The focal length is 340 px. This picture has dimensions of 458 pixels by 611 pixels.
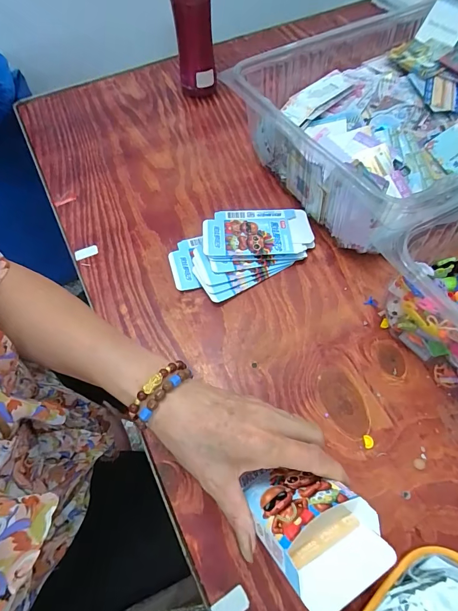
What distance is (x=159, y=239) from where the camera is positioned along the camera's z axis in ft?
1.625

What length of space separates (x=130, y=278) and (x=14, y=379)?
21.0 centimetres

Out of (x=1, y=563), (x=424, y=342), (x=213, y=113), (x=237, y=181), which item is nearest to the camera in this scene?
(x=1, y=563)

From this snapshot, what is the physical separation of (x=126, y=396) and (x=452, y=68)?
0.648 m

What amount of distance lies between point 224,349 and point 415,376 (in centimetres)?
22.0

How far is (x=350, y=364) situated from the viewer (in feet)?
1.279

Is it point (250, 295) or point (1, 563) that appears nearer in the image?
point (1, 563)

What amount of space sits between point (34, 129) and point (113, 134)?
0.168 meters

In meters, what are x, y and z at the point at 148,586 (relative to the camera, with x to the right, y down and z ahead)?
(-0.097, 0.339, 0.406)

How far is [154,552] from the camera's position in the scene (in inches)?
16.81

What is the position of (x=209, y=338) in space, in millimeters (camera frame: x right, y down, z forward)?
(-24, 41, 415)

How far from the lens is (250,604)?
289mm

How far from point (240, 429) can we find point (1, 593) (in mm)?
177

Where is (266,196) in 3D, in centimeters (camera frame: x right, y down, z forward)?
(6.1, -17.4, 53.8)

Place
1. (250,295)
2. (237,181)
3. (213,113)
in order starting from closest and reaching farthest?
(250,295) < (237,181) < (213,113)

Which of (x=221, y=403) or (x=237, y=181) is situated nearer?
(x=221, y=403)

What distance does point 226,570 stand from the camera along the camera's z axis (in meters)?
0.301

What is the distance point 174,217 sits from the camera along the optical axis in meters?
0.517

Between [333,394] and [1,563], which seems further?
[333,394]

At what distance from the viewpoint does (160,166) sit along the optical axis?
1.892 feet

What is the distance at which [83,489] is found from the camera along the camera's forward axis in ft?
1.212

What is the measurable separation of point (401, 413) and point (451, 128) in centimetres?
38.5

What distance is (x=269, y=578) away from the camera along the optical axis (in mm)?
297
